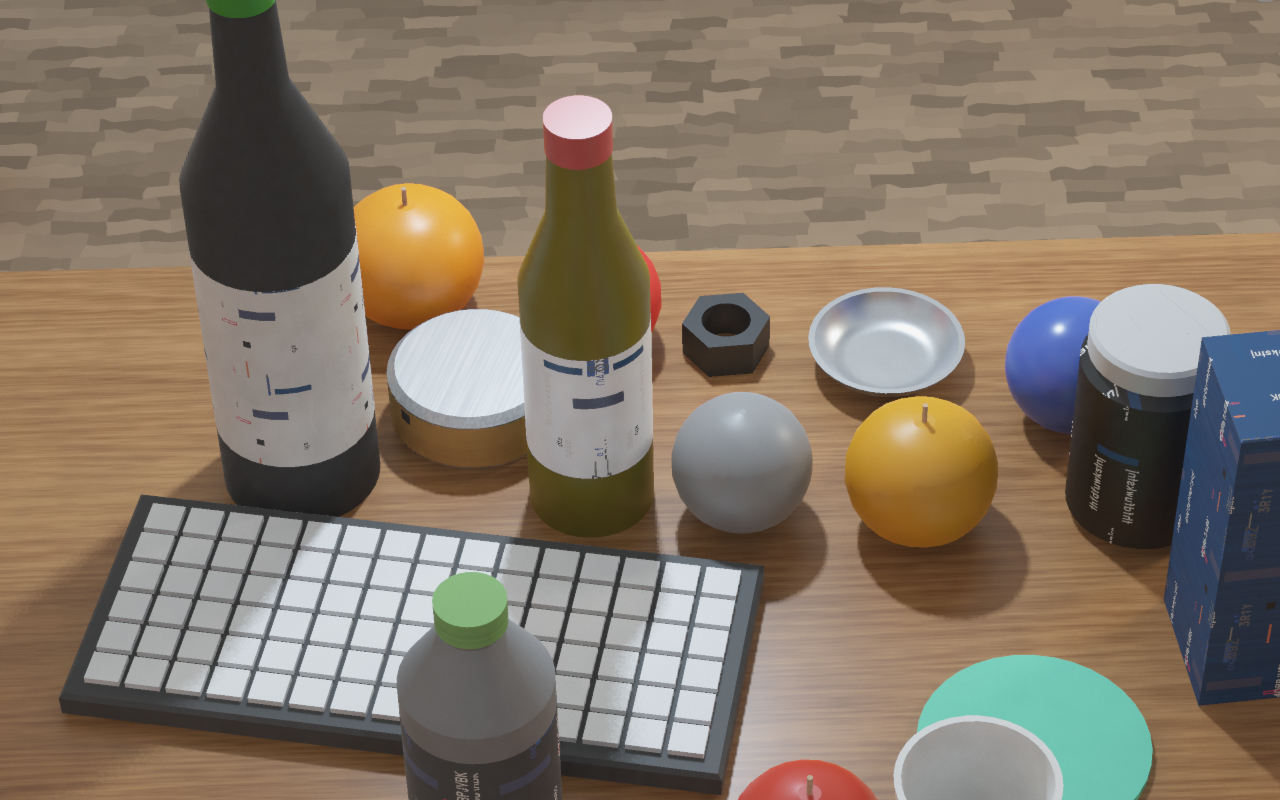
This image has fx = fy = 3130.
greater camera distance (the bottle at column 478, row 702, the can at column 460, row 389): the can
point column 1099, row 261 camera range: 5.3 ft
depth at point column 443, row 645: 4.1 ft
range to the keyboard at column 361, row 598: 4.7 ft
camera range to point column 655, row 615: 4.7 ft
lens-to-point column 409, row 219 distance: 5.1 ft
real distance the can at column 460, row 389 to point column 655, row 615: 0.5 ft
